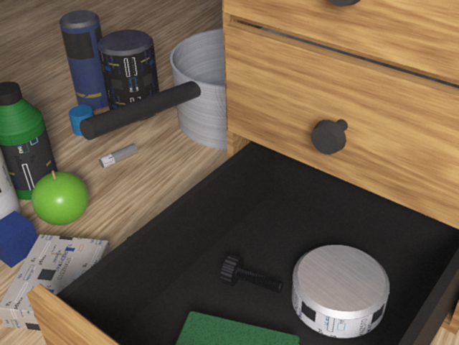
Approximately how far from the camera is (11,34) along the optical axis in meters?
1.02

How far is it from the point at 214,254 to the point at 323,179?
139 millimetres

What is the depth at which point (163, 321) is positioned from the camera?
0.50 m

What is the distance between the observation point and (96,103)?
31.04 inches

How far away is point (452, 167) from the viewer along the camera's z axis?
0.39 metres

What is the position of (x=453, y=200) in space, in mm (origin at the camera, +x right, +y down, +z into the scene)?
(166, 21, 406)

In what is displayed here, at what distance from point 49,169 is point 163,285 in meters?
0.22

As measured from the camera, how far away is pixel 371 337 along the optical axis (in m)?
0.48

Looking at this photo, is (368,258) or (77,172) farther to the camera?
(77,172)

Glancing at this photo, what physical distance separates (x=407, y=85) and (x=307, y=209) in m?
0.25

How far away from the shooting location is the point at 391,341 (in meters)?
0.47

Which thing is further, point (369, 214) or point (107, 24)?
point (107, 24)

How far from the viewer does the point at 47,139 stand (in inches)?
24.89

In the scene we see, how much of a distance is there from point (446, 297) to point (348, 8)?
235mm

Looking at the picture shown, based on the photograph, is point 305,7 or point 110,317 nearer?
point 305,7

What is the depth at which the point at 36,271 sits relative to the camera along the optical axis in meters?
0.52

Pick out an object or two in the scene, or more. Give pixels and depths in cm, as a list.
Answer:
- bottle (24, 141): 60.0 cm

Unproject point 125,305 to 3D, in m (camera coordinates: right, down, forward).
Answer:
(-0.091, 0.116, 0.482)
